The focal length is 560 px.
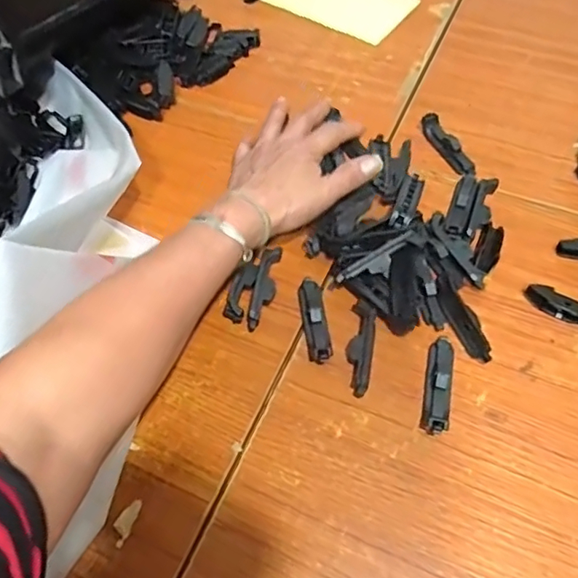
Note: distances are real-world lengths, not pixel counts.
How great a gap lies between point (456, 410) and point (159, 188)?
1.089 ft

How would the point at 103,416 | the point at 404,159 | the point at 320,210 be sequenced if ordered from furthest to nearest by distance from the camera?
the point at 404,159 → the point at 320,210 → the point at 103,416

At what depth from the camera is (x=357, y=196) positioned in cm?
50.0

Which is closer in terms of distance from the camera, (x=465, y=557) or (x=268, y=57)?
(x=465, y=557)

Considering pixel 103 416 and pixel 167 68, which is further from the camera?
pixel 167 68

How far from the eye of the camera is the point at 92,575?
0.358 metres

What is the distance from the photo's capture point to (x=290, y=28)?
65.1 cm

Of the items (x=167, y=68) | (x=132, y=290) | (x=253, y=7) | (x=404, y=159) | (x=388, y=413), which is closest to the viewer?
(x=132, y=290)

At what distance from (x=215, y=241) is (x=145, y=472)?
170mm

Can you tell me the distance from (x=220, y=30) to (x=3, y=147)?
283mm

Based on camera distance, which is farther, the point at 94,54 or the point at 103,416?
the point at 94,54

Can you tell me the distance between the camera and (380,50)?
24.24 inches

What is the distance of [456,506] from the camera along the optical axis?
0.375m

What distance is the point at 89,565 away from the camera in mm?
360

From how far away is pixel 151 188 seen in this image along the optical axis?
1.754ft

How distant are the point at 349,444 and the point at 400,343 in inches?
3.53

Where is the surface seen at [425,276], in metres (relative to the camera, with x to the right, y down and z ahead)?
(0.108, -0.010, 0.449)

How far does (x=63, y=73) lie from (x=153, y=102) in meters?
0.098

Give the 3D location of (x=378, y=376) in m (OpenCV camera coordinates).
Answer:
(0.067, 0.066, 0.423)

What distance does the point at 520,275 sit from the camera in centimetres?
46.4

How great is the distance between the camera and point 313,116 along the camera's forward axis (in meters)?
0.515

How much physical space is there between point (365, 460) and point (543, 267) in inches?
8.70

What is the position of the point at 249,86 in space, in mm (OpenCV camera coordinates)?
(-43, -216, 602)
